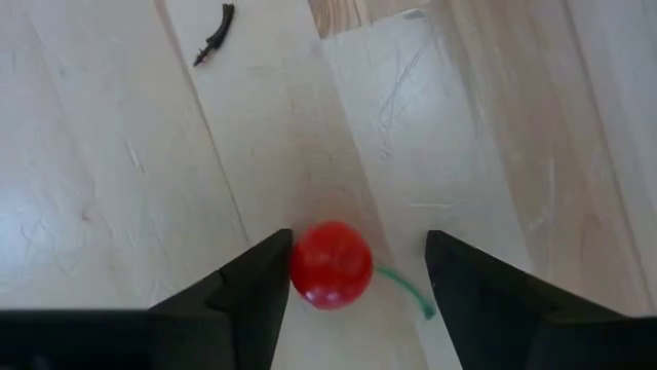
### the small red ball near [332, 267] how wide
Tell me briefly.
Side to side, the width of the small red ball near [332, 267] is about 24mm.

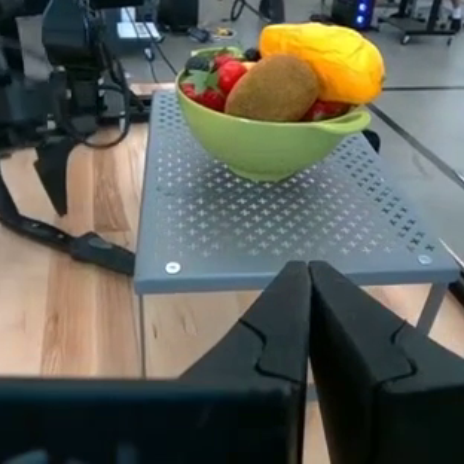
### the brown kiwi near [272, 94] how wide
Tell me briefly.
Side to side, the width of the brown kiwi near [272, 94] is about 63mm.

